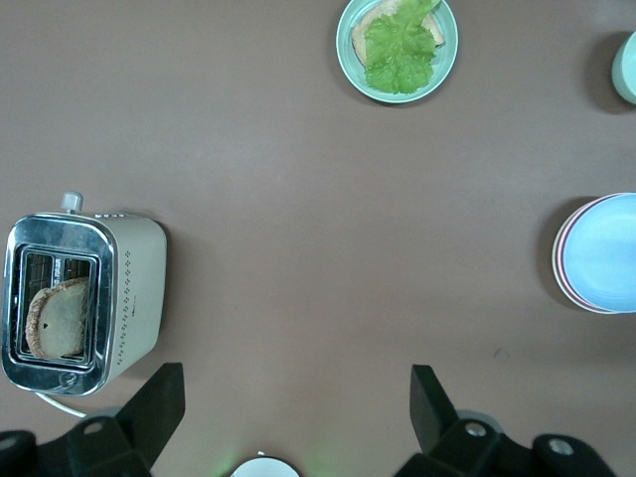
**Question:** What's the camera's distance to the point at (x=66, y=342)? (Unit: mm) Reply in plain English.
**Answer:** The distance between the lens and the point at (x=66, y=342) is 492 mm.

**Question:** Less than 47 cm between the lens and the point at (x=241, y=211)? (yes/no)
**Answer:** no

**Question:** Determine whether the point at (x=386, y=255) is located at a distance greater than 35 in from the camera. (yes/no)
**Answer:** no

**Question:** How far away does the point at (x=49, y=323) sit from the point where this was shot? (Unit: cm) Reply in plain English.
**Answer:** The z-distance from the camera to the point at (x=49, y=323) is 46.8 cm.

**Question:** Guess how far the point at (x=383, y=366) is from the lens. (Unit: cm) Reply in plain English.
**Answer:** The camera sees the point at (x=383, y=366) at a depth of 68.4 cm.

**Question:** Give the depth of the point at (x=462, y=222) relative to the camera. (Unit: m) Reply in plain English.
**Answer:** The point at (x=462, y=222) is at a depth of 0.665 m.

